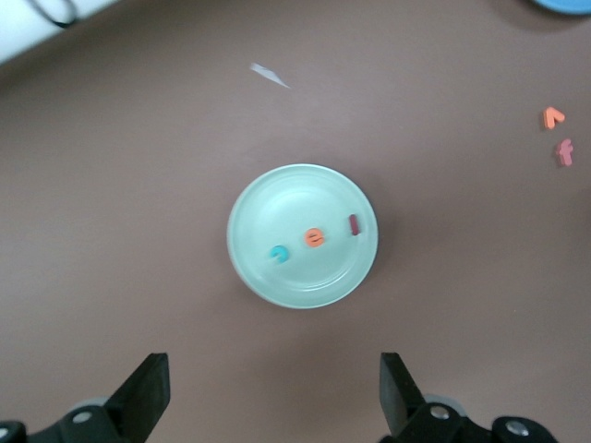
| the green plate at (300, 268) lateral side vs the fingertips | right |
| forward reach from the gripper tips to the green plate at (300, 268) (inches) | 13 |
